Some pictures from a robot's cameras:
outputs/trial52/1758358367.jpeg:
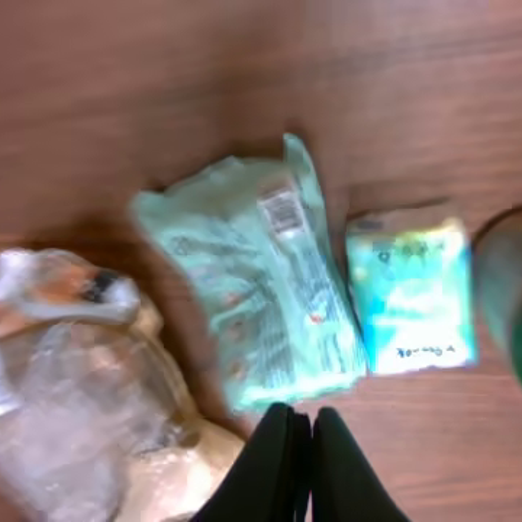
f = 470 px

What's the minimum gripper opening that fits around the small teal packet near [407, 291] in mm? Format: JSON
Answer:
{"result_mm": 53}
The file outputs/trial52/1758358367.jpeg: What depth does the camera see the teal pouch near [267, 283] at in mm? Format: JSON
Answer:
{"result_mm": 213}
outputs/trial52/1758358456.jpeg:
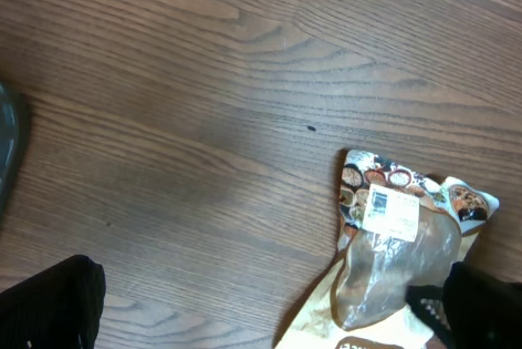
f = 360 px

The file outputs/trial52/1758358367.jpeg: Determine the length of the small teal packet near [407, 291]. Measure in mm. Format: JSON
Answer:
{"result_mm": 77}
